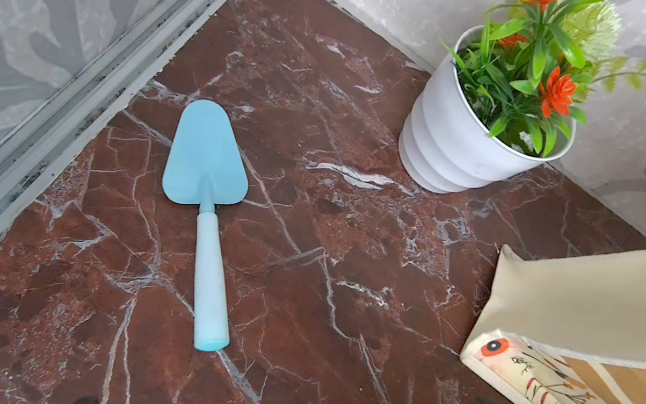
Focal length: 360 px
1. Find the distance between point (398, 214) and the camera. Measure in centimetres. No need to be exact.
Roughly 39 cm.
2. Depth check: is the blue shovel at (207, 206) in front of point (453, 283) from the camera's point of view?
Yes
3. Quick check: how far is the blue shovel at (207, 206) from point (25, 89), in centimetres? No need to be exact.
That's roughly 20 cm.
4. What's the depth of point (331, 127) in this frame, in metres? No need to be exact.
Its depth is about 0.39 m.
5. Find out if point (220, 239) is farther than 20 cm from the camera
Yes
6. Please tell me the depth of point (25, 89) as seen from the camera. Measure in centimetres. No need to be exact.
31 cm, roughly.
